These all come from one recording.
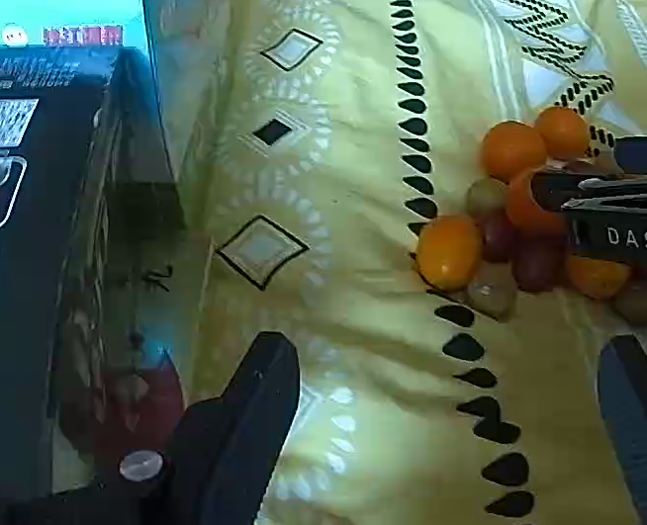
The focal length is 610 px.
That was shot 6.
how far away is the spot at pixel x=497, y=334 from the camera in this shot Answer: That's 27.4cm.
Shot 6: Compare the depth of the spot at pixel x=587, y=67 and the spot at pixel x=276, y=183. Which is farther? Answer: The spot at pixel x=587, y=67, it's more distant.
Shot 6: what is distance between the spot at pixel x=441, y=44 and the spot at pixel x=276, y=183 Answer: Roughly 20.1cm in a straight line.
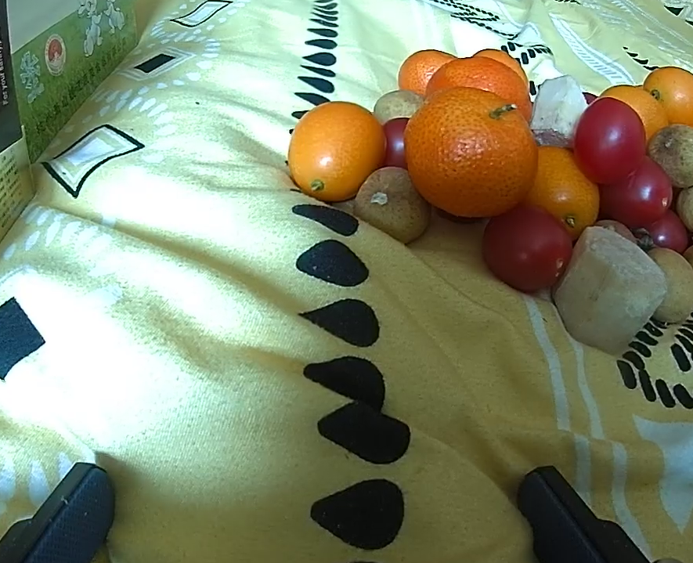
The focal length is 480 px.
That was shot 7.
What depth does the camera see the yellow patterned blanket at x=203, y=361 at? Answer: Roughly 10.1cm.
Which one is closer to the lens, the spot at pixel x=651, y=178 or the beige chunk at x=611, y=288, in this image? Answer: The beige chunk at x=611, y=288 is nearer the lens.
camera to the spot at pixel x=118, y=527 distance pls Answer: It's about 7.8cm away.
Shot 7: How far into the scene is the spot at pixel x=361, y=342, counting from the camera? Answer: Roughly 10.9cm.
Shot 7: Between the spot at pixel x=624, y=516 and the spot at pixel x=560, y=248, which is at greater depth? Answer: Farther: the spot at pixel x=560, y=248
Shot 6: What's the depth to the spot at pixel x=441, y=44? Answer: Around 44.8cm.
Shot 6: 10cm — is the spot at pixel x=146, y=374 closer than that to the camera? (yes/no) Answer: No.
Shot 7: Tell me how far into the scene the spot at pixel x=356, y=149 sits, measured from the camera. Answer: 15.6cm from the camera.
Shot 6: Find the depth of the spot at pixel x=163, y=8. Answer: About 23.6cm.
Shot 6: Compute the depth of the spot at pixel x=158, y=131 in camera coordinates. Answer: It's 25.7cm away.
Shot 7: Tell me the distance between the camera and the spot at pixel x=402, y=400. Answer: Roughly 10.2cm.
